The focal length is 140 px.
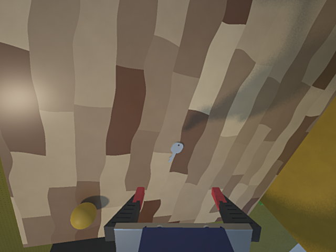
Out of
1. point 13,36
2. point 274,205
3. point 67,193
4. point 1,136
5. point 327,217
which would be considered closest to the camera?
point 13,36

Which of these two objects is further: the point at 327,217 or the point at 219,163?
the point at 327,217

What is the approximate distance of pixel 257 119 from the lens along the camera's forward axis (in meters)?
0.299

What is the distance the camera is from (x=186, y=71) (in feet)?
0.706

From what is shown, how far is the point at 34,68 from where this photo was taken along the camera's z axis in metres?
0.168

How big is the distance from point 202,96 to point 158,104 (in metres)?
0.078

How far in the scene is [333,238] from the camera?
40.3cm

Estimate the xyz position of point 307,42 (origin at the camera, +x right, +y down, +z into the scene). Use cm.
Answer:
(24.6, -14.8, 24.6)

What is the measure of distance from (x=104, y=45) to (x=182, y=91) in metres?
0.123

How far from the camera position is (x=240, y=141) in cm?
31.6

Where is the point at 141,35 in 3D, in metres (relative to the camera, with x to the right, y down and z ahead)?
(-0.035, -0.116, 0.180)

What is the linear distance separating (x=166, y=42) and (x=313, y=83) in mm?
326

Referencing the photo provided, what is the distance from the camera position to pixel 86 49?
17.2 centimetres

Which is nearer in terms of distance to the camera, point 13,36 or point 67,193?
point 13,36

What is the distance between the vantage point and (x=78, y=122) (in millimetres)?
208

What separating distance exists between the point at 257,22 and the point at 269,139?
25.5 cm

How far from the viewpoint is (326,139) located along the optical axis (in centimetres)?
44.2
